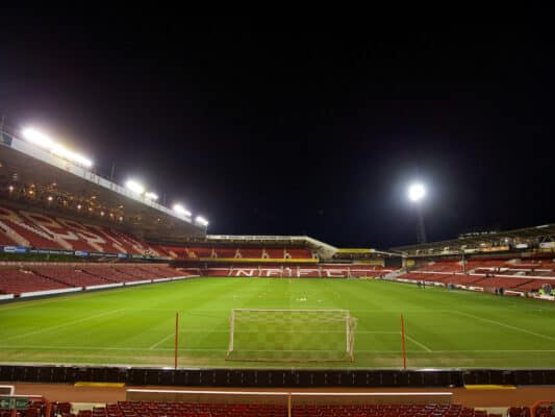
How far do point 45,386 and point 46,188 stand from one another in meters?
28.3

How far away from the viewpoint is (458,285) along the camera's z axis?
34.5 meters

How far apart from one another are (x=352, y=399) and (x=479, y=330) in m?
9.96

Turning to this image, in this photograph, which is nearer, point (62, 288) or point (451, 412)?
point (451, 412)

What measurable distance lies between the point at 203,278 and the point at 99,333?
3870 cm

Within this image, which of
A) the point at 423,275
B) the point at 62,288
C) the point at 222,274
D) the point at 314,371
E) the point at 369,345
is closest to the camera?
the point at 314,371

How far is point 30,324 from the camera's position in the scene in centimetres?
1486

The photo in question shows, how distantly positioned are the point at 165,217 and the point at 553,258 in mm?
49439

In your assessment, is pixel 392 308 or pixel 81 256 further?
pixel 81 256

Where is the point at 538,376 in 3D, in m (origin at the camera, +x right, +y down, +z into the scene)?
(7.05, 4.54, 7.78)

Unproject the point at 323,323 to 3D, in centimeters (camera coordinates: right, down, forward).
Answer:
(231, 576, 1480)

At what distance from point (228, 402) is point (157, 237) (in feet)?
202

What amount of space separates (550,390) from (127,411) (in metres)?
10.4

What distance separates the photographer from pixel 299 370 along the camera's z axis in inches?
317

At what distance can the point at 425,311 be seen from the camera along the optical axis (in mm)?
19416

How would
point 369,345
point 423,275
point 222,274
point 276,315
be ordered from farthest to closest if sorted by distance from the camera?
point 222,274
point 423,275
point 276,315
point 369,345

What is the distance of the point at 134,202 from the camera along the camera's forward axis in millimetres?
36902

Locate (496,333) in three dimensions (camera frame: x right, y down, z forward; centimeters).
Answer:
(1011, 576, 1340)

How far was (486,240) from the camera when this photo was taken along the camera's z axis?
111 ft

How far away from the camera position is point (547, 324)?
1501cm

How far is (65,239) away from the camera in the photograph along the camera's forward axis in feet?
107

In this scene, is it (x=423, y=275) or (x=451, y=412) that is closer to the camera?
(x=451, y=412)

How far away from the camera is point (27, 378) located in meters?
8.23
